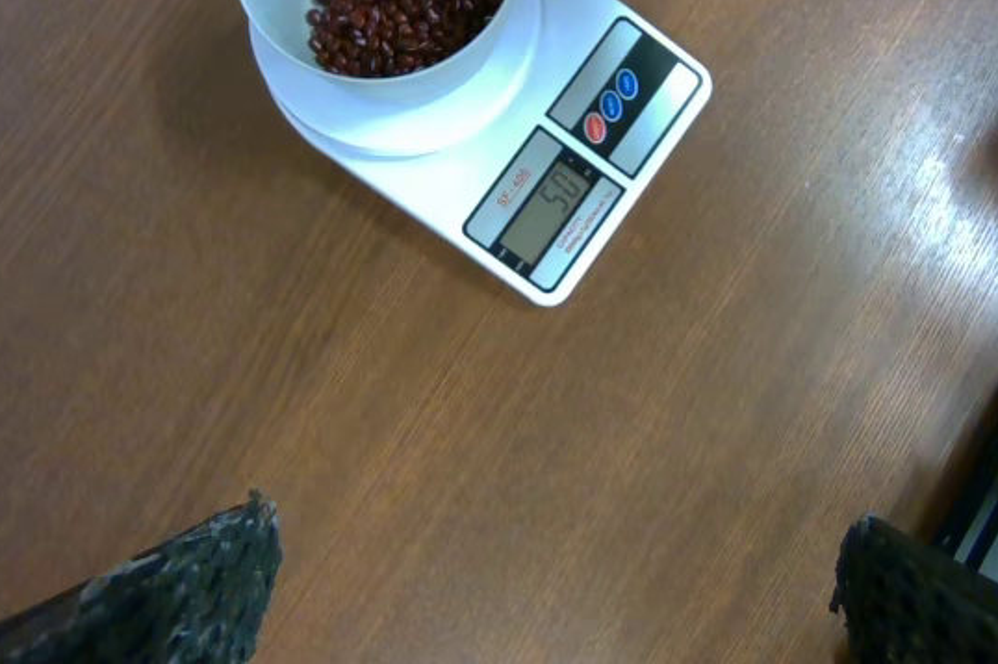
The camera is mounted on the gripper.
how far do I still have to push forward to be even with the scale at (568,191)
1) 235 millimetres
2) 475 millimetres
1) 235 millimetres
